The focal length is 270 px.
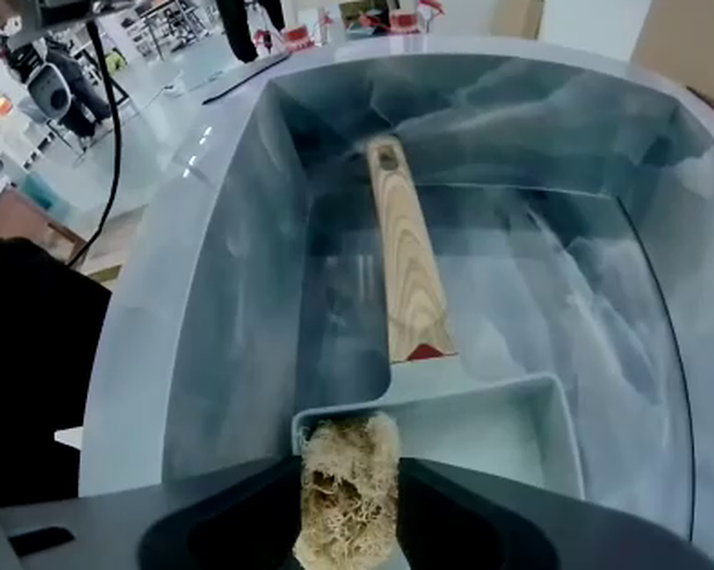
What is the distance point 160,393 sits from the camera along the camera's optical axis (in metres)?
0.07

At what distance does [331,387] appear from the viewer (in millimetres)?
180

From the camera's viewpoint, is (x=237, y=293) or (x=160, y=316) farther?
(x=237, y=293)

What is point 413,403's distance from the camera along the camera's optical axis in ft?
0.46

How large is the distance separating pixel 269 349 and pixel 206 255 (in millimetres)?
69

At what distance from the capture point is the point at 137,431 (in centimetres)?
6.9

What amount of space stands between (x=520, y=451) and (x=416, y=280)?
132 mm

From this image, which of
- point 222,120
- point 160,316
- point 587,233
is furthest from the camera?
point 587,233

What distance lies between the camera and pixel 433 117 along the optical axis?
0.20m

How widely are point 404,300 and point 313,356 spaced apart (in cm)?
8.3

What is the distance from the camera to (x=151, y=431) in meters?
0.07

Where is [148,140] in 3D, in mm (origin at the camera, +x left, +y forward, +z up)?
(1599, 1751, 1180)

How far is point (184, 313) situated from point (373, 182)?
0.474ft

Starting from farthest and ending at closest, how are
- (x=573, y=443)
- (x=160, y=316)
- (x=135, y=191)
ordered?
(x=135, y=191) > (x=573, y=443) > (x=160, y=316)

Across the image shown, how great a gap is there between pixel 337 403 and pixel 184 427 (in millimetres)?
114

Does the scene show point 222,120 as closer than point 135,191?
Yes

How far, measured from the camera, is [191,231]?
0.10 metres

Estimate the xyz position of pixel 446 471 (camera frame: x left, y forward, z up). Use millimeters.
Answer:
(-28, 70, -57)

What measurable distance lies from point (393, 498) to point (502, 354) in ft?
0.46

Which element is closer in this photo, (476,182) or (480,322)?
(480,322)

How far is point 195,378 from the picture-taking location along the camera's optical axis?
87 millimetres

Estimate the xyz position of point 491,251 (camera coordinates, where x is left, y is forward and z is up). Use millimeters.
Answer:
(-114, 222, 31)

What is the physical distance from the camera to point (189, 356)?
0.09m
